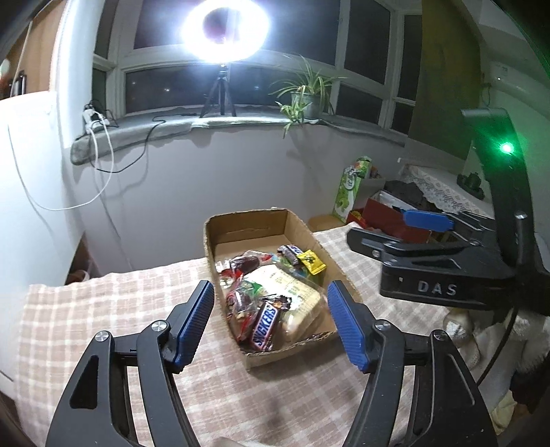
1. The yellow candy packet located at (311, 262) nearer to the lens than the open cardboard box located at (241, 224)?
yes
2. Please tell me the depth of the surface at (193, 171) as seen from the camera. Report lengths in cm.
63.5 cm
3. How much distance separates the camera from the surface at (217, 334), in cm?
25.0 cm
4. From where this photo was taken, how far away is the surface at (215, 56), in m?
0.492 m
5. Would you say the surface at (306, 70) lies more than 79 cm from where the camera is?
yes
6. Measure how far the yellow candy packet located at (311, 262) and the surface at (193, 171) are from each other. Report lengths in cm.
50.6 cm
